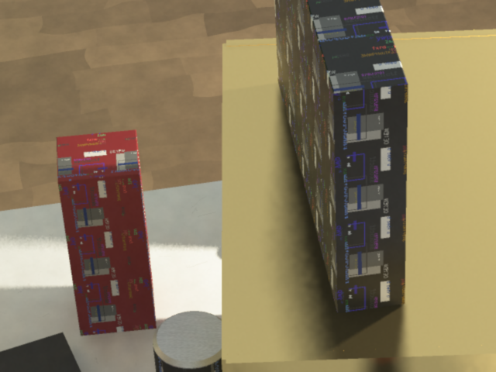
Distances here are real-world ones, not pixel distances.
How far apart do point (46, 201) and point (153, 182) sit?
18.0cm

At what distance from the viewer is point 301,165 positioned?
1.571 m

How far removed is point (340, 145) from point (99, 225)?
542 mm

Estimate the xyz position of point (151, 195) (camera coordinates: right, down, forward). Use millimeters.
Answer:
(-106, 11, 2096)

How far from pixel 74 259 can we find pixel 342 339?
1.625ft

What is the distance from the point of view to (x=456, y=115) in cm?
162.9

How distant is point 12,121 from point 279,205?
5.975 feet

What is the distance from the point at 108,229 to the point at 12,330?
0.598 ft

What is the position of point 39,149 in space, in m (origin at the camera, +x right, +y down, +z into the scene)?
(-0.357, -0.062, 3.256)

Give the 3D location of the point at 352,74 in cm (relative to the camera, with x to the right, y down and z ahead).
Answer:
(7.3, -7.8, 132.8)

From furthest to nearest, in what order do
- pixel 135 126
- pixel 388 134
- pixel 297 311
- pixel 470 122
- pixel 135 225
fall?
1. pixel 135 126
2. pixel 135 225
3. pixel 470 122
4. pixel 297 311
5. pixel 388 134

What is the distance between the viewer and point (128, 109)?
130.98 inches

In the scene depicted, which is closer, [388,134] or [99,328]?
[388,134]

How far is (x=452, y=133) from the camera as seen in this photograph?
161.2 centimetres

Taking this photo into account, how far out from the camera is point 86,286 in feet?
6.215

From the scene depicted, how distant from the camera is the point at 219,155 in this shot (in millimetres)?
3225

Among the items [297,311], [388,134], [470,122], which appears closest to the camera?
[388,134]

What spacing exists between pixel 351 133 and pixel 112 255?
1.892 feet

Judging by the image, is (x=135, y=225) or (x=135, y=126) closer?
(x=135, y=225)

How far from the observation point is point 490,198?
1.549 meters

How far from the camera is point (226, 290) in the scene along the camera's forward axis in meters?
1.484

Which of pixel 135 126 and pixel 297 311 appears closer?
pixel 297 311

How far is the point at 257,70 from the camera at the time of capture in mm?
1688
